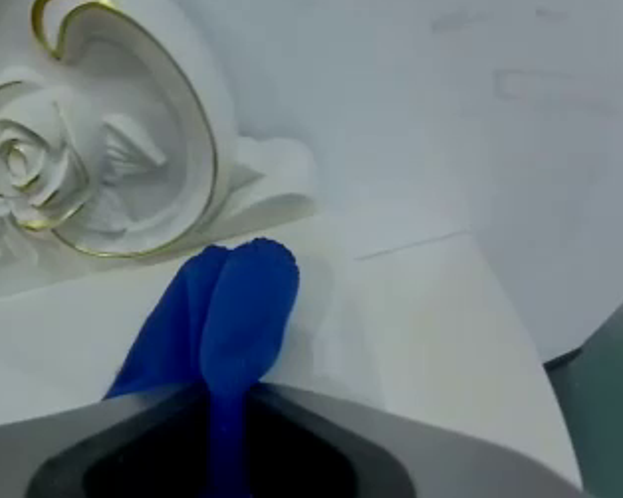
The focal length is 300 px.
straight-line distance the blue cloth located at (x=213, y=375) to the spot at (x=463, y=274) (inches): 8.7
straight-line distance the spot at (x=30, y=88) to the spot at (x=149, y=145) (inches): 2.3
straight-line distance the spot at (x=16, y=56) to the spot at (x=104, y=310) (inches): 6.3
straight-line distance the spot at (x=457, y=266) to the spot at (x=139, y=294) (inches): 9.7
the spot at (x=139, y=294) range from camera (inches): 6.7
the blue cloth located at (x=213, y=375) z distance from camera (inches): 3.8
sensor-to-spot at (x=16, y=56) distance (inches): 2.7
